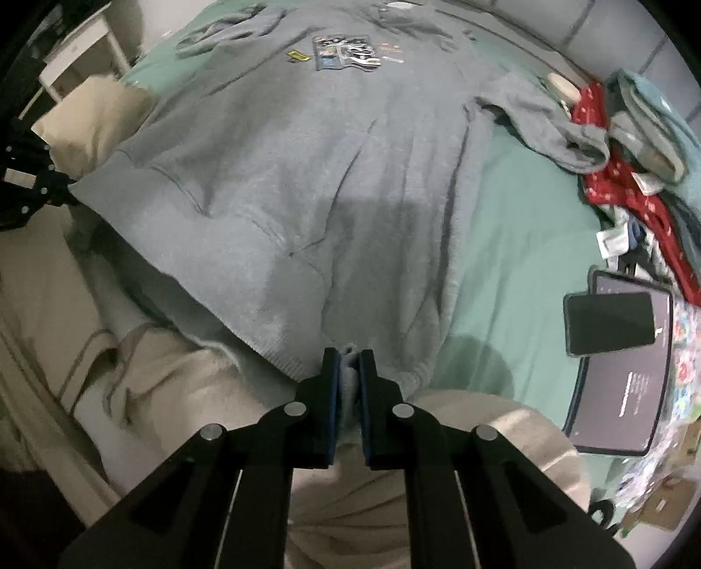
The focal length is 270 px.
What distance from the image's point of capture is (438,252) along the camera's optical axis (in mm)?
236

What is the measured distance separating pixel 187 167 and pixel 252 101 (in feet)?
0.42

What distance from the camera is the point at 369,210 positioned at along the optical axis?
0.24m

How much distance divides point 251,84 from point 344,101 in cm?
13.7

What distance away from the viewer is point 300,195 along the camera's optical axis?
0.771ft

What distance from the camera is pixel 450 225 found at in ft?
0.79

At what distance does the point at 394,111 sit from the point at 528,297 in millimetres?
284

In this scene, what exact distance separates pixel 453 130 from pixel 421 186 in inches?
4.77

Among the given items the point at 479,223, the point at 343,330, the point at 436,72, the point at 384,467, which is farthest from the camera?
the point at 436,72

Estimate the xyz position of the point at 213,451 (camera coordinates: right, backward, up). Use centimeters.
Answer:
(-3.6, -5.6, -4.3)

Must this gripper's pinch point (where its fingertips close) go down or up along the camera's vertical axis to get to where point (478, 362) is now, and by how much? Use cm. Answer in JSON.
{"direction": "down", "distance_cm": 3.3}

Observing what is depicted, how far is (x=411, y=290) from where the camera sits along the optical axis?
22.4 centimetres

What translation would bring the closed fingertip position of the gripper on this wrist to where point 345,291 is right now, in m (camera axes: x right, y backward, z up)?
(-0.002, -0.094, 0.037)

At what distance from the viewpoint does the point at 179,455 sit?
0.169 feet

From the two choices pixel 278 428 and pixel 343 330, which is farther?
pixel 343 330

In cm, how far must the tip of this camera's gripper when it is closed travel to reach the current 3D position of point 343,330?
8.6

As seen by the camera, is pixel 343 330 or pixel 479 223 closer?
pixel 343 330

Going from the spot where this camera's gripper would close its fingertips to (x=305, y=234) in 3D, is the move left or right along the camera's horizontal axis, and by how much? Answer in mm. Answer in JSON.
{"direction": "left", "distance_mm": 37}

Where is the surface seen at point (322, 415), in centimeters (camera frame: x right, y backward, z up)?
(-0.7, -7.7, -3.8)

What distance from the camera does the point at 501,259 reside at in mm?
254

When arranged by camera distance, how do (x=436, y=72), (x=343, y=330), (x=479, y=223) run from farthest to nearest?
1. (x=436, y=72)
2. (x=479, y=223)
3. (x=343, y=330)

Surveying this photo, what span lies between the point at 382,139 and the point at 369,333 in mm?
220

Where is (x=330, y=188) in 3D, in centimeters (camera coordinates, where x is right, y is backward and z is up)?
(-1.6, -24.8, 10.1)

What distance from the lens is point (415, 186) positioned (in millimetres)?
257

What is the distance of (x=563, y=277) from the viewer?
0.25 meters

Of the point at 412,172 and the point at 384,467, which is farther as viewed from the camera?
the point at 412,172

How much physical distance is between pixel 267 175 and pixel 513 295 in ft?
0.91
